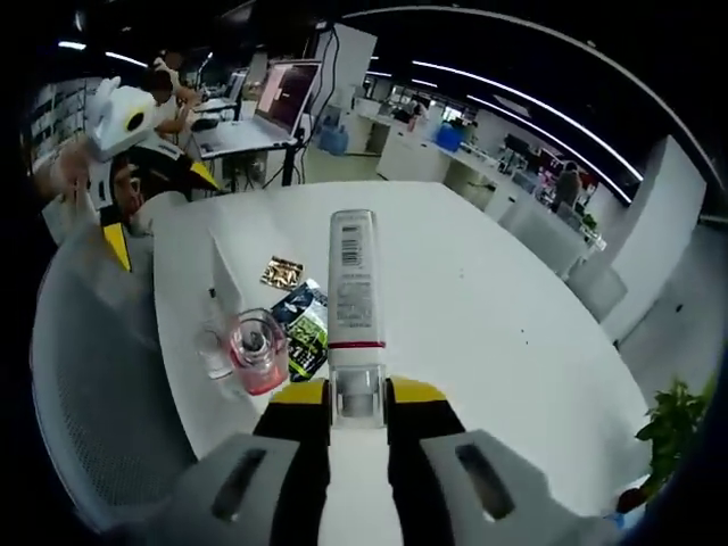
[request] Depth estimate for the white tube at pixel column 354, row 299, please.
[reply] ~117 mm
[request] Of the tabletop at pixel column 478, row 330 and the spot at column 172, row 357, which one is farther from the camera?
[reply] the tabletop at pixel column 478, row 330
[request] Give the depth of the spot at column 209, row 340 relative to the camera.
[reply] ~156 mm
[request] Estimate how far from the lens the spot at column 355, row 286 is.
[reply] ~120 mm
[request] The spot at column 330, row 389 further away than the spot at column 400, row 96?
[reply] nope
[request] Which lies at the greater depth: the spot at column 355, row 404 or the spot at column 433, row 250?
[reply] the spot at column 433, row 250
